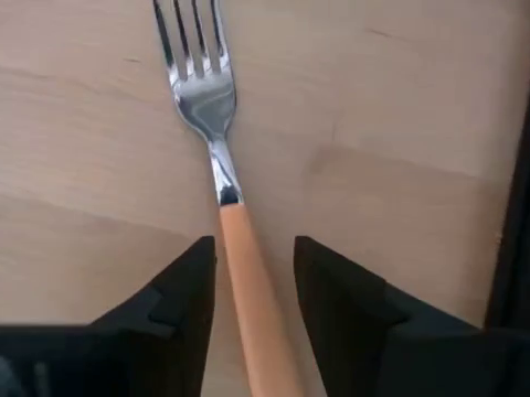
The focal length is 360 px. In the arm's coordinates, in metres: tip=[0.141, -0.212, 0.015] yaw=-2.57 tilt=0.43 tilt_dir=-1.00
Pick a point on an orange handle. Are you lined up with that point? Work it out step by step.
Orange handle: at (251, 288)
Going straight down, the gripper lands at: (253, 255)
Offset right in the image ≈ -0.001 m
Offset up in the image ≈ -0.011 m
Image right, in the arm's axes = (cos(yaw), sin(yaw)) = (cos(-2.57), sin(-2.57)) = (-0.841, -0.541)
Image up, in the arm's axes = (-sin(yaw), cos(yaw)) = (0.541, -0.841)
Move = offset right * image right + offset up * image up = -0.001 * (-0.841, -0.541) + (-0.011) * (0.541, -0.841) = (-0.005, 0.010) m
Target = tip + move = (0.141, -0.212) + (-0.005, 0.010) = (0.136, -0.202) m
Distance to move = sqrt((-0.005)^2 + 0.010^2) = 0.011 m
Lined up (within 0.02 m)? 0.011 < 0.02, so yes
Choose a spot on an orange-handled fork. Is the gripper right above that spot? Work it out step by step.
Orange-handled fork: at (226, 199)
Going straight down, the gripper lands at: (253, 255)
Offset right in the image ≈ -0.010 m
Offset up in the image ≈ 0.020 m
Image right, in the arm's axes = (cos(yaw), sin(yaw)) = (cos(-2.57), sin(-2.57)) = (-0.841, -0.541)
Image up, in the arm's axes = (-sin(yaw), cos(yaw)) = (0.541, -0.841)
Move = offset right * image right + offset up * image up = -0.010 * (-0.841, -0.541) + 0.020 * (0.541, -0.841) = (0.019, -0.011) m
Target = tip + move = (0.141, -0.212) + (0.019, -0.011) = (0.160, -0.223) m
Distance to move = sqrt(0.019^2 + (-0.011)^2) = 0.022 m
Lined up (within 0.02 m)? 0.022 >= 0.02, so no
